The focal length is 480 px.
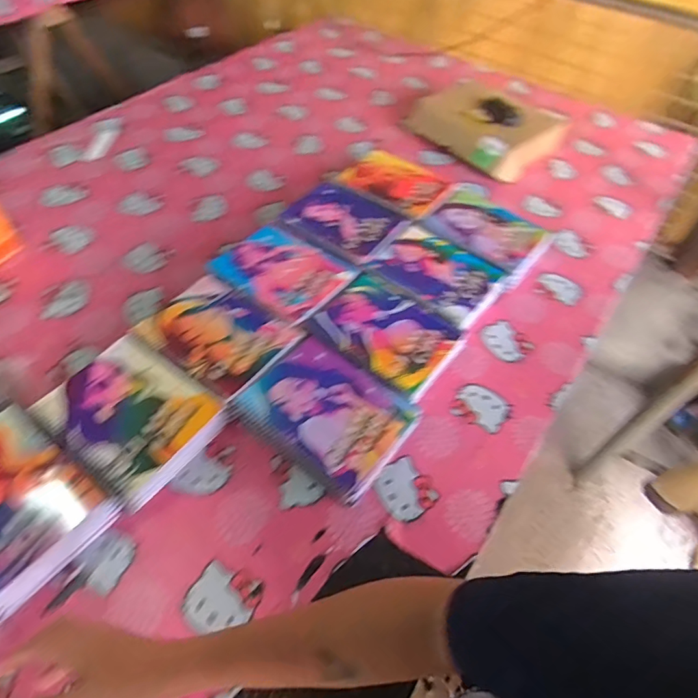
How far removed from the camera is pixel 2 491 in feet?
1.851

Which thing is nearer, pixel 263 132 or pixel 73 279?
pixel 73 279

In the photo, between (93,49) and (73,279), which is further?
(93,49)

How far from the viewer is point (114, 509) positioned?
575mm

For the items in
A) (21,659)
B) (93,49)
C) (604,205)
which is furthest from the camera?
(93,49)

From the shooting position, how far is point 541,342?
2.690ft

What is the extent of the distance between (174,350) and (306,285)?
0.762ft

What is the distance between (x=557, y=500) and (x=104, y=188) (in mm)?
1631

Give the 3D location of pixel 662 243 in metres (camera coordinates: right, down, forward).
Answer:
(1.060, -0.357, 1.628)

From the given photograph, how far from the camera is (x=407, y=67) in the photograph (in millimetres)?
1486

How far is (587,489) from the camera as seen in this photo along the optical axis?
1676mm

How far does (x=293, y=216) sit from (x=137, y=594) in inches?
25.52

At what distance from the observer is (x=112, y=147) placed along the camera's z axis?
110.5cm

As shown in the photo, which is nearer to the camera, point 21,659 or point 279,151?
point 21,659

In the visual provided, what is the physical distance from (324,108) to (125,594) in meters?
1.178

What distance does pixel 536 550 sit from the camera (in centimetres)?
152.2

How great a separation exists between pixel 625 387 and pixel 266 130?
5.295 feet

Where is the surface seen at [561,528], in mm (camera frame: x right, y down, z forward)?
(706, 594, 1598)

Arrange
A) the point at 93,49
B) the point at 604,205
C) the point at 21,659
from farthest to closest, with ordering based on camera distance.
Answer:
the point at 93,49 > the point at 604,205 > the point at 21,659

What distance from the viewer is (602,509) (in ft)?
5.411

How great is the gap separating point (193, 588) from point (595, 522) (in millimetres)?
1511

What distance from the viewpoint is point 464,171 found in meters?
1.094

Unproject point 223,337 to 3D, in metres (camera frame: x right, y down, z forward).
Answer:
(-0.186, -0.017, 0.714)
